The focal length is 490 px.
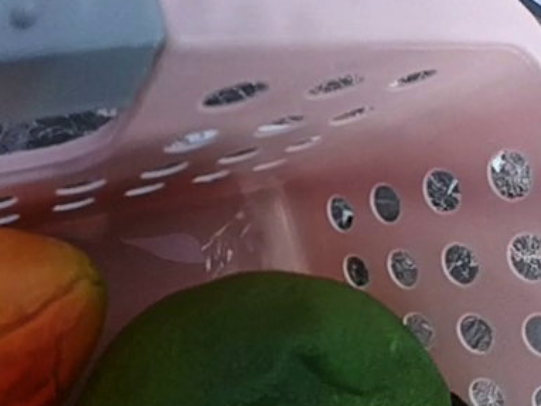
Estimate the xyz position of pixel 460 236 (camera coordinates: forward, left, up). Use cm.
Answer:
(8.7, -3.6, -0.7)

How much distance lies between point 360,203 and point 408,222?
0.014 metres

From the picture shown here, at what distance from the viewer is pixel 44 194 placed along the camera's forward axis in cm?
7.3

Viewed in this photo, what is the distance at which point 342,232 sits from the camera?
0.384 ft

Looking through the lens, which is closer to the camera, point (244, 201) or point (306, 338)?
point (306, 338)

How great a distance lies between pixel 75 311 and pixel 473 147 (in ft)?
0.233

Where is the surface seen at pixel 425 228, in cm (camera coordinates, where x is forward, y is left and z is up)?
(9.4, -3.1, -0.5)

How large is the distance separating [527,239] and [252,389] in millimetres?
51

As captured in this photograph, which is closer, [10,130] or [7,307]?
[7,307]

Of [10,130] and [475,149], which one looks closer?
[475,149]

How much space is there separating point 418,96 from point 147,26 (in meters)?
0.055

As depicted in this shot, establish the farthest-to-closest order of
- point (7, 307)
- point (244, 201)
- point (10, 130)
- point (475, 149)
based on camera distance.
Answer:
point (244, 201) > point (10, 130) > point (475, 149) > point (7, 307)

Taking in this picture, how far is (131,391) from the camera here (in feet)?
0.224

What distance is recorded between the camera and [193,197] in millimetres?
115

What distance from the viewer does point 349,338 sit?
0.076 meters

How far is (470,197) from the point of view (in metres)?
0.084

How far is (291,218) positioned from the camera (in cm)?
13.1

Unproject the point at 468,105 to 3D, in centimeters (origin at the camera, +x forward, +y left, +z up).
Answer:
(7.7, -3.4, 1.6)

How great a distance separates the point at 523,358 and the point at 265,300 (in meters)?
0.050

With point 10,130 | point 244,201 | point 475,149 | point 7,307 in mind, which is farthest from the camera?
point 244,201

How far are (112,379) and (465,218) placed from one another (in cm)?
6.7

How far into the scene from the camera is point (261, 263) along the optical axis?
128 mm

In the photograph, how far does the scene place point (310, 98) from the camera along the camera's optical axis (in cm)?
6.4
